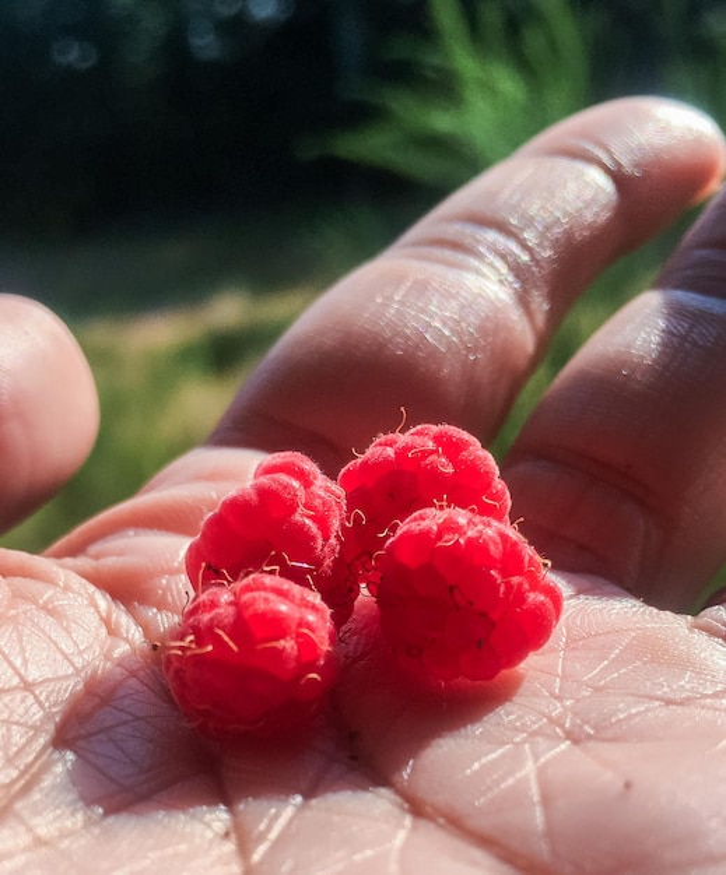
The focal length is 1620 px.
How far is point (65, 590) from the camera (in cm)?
14.2
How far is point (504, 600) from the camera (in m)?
0.128
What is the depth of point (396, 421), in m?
0.170
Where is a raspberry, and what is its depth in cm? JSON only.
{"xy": [463, 594], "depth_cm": 12.8}
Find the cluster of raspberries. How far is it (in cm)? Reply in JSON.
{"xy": [344, 554], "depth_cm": 13.9}
